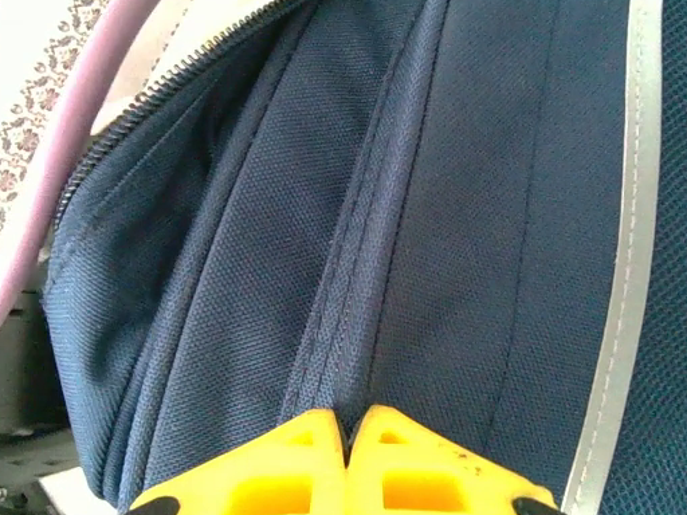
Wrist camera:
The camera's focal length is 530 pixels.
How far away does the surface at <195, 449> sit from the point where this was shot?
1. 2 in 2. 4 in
2. 4 in
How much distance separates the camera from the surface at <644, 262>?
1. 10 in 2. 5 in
2. 5 in
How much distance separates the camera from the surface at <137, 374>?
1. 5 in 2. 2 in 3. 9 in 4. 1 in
1. 5 in
